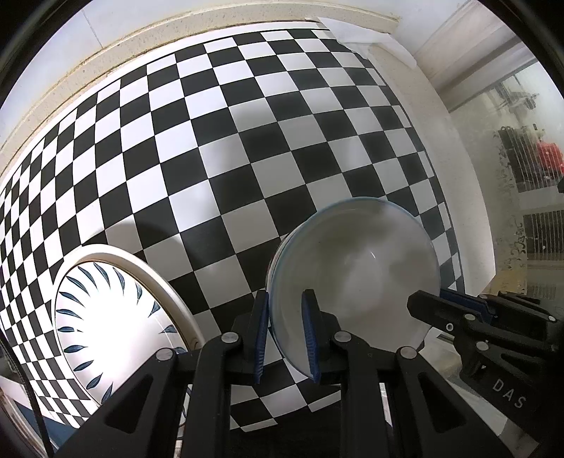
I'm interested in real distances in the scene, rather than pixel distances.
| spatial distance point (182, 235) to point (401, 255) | 18.0 centimetres |
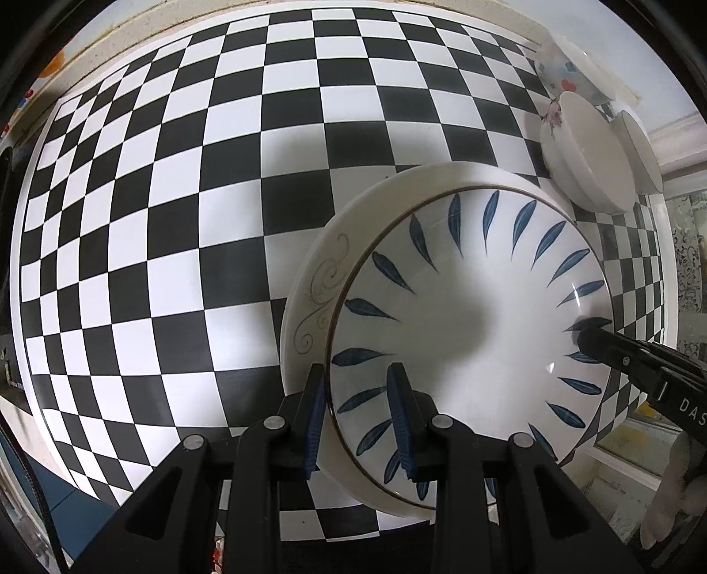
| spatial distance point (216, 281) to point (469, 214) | 14.1 centimetres |
